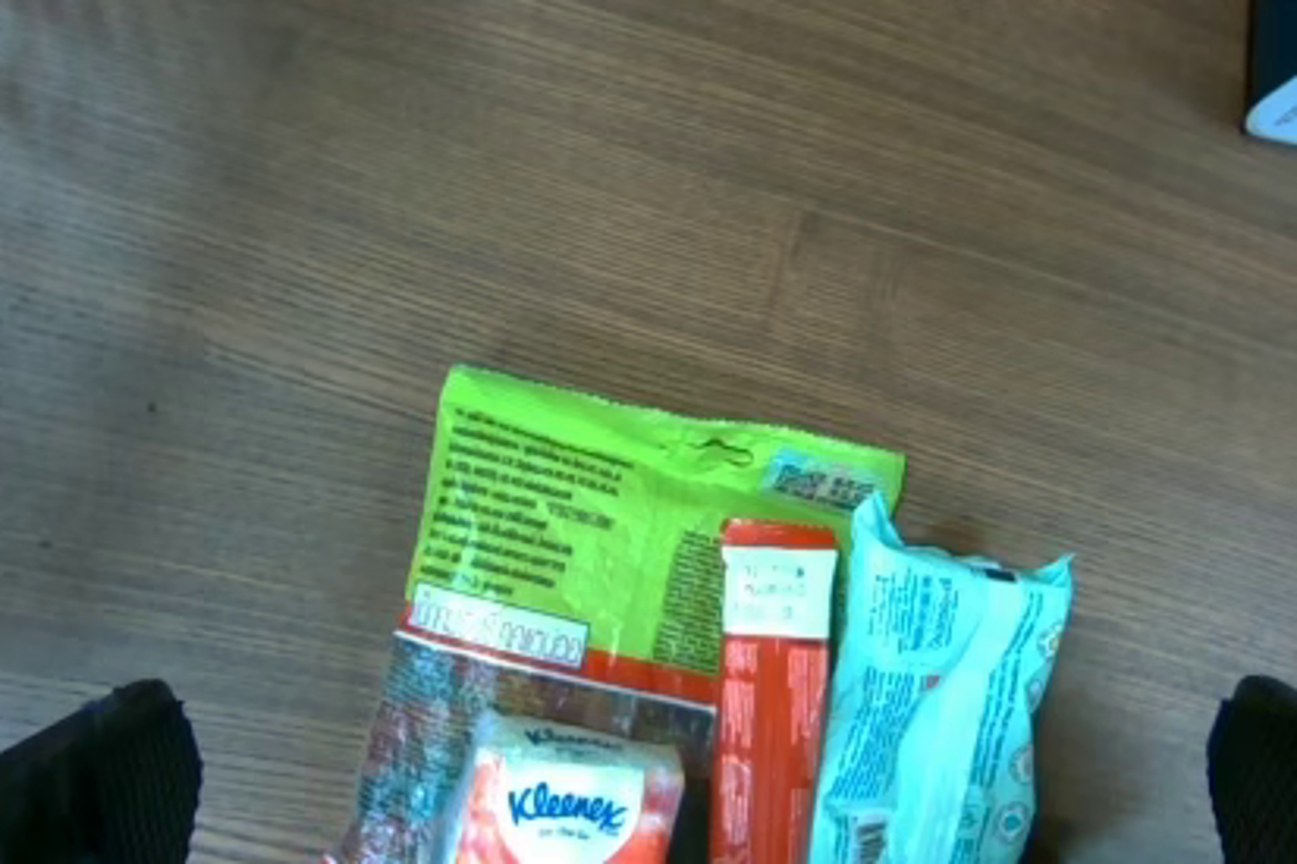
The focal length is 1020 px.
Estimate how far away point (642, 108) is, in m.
0.322
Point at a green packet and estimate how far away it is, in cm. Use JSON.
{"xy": [585, 485], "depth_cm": 28.7}
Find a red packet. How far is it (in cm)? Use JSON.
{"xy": [780, 557], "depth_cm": 28.9}
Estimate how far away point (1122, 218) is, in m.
0.357
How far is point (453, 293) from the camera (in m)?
0.304
